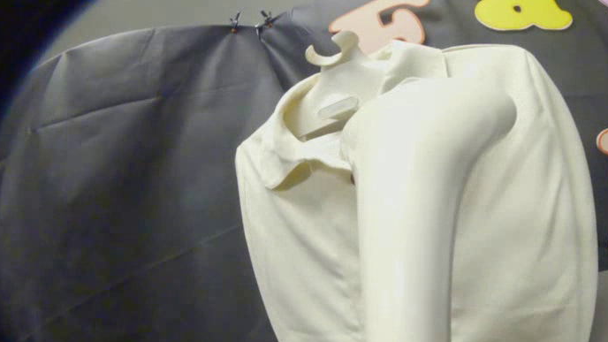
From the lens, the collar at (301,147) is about 32.5 cm away.
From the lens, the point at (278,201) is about 35.8 cm away.
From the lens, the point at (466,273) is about 19.7 cm away.
